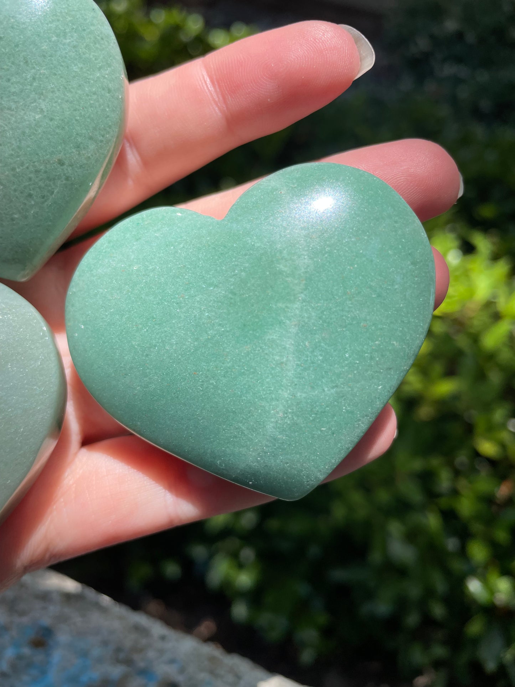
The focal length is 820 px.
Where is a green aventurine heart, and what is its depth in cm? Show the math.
Pixel: (258, 323)
Opposite edges: (85, 380), (434, 268)
Apparent size = sqrt((434 - 85)**2 + (380 - 268)**2) = 367 px
Actual size ~ 6.8 cm
Distance = focal length * actual size / apparent size = 820 * 6.8 / 367 = 15.2 cm
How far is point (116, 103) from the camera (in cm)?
16.0
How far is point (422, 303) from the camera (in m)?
0.154
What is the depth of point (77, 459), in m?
0.168
